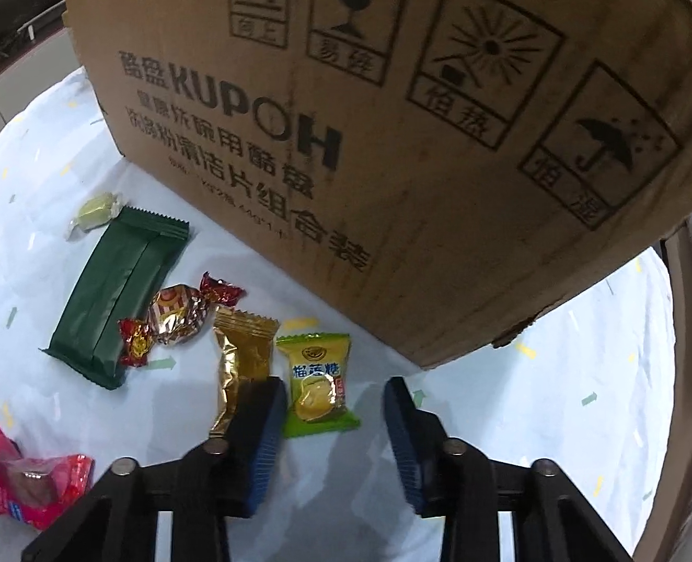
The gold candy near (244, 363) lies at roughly 12cm from the camera.
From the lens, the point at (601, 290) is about 18cm away.
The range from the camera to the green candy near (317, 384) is 12cm.
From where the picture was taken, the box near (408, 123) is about 5cm away.
